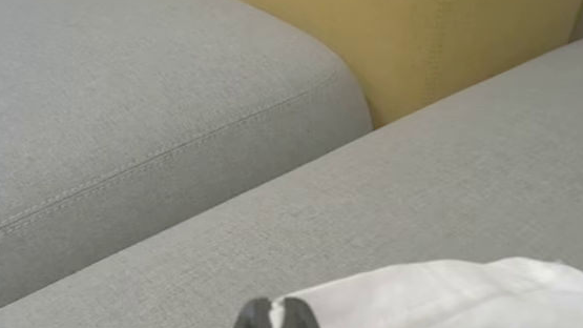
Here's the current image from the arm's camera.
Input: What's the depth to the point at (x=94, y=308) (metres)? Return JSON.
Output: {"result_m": 0.270}
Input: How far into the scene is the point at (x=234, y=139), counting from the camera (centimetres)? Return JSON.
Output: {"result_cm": 49.1}
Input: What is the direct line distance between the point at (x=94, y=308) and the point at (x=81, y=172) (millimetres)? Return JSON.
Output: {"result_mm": 183}
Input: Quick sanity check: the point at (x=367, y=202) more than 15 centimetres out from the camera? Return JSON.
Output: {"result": true}
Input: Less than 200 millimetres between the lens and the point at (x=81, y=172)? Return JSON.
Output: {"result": false}
